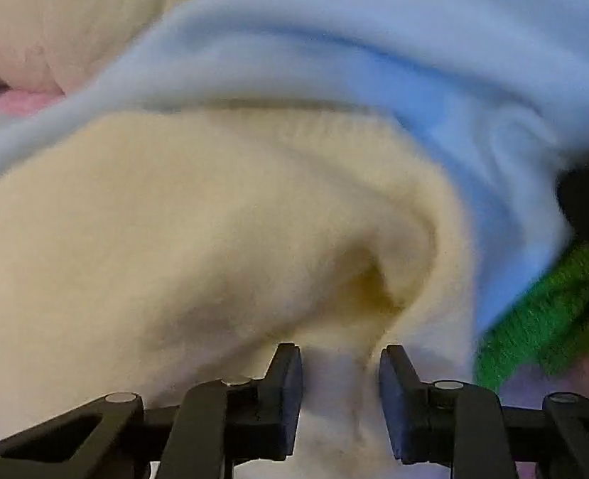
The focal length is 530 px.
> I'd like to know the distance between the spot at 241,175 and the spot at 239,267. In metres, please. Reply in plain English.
Straight-line distance, the spot at 241,175 to the spot at 239,267: 0.036 metres.
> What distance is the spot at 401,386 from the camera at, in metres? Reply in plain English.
The estimated depth of the spot at 401,386 from the camera is 0.102 metres.
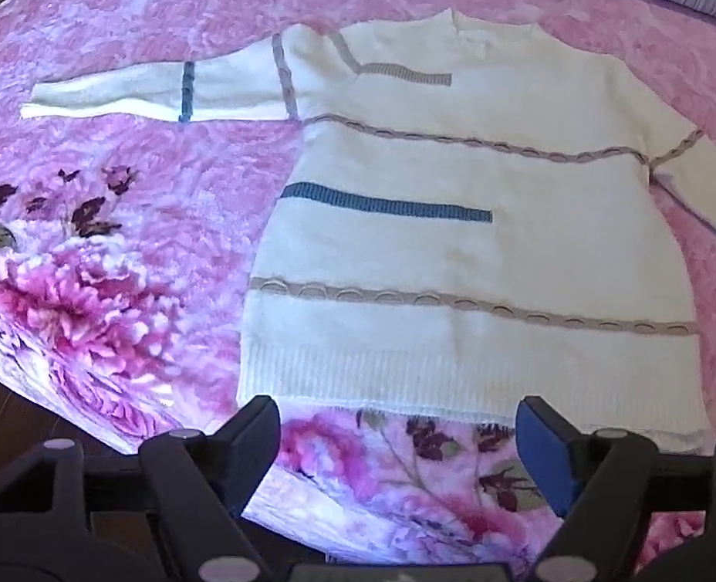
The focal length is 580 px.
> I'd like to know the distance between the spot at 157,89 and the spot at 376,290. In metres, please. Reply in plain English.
Straight-line distance, the spot at 157,89 to the spot at 376,290: 0.428 metres.
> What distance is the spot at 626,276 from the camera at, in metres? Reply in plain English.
The estimated depth of the spot at 626,276 from the camera is 0.540 metres.
